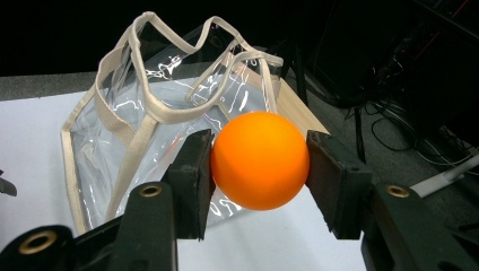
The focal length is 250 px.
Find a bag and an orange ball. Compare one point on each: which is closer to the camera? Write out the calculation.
Bag: pixel (173, 87), depth ≈ 43.6 cm
Orange ball: pixel (261, 186), depth ≈ 8.2 cm
Depths: 8.2 < 43.6
Closer to the camera: orange ball
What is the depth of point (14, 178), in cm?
29.3
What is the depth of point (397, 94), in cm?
181.7
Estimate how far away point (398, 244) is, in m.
0.052
